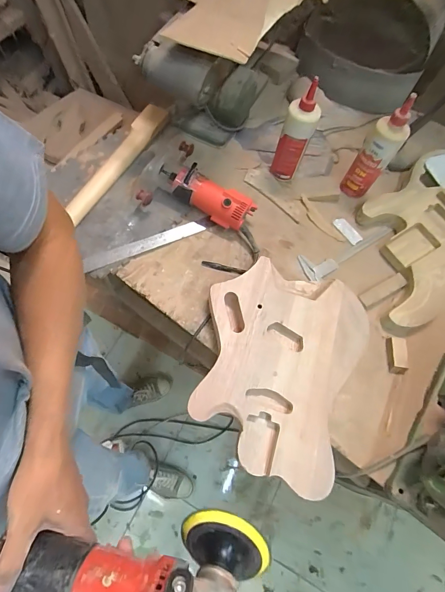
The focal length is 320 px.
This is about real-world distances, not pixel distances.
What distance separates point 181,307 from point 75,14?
1275mm

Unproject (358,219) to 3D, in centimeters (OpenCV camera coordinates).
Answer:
(31.5, -18.0, 75.0)

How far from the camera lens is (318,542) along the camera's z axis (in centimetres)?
111.4

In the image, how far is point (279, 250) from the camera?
71.5 centimetres

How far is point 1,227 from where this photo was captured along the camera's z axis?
264mm

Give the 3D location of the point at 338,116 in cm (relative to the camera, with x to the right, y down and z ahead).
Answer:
(31.7, -49.3, 86.8)

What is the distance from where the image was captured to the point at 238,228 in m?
0.69

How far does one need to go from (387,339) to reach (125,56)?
1.39 m

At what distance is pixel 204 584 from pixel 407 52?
121.7 centimetres

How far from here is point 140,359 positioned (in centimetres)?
125.5

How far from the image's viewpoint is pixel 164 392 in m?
1.21

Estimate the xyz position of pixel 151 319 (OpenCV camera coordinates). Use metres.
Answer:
(-0.244, 0.079, 1.085)

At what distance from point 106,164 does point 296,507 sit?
4.040 feet

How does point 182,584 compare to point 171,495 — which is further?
point 171,495

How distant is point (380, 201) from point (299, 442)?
544 mm

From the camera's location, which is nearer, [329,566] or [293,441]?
[293,441]

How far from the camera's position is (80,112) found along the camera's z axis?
1.43 meters

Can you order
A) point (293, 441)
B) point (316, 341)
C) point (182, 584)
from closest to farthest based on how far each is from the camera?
point (182, 584)
point (293, 441)
point (316, 341)

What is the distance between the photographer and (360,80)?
827 mm

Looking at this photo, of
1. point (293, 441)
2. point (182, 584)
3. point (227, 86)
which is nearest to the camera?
point (182, 584)

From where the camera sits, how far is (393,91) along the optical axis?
821mm

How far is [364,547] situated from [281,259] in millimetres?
1051

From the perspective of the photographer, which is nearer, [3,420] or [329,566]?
[3,420]
